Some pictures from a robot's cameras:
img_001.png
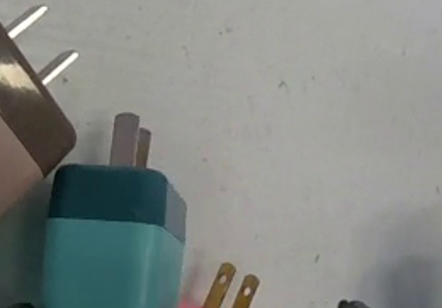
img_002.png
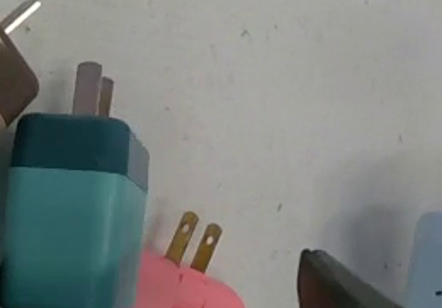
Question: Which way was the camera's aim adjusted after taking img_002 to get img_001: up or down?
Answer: up

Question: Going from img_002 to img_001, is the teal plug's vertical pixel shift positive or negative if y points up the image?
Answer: negative

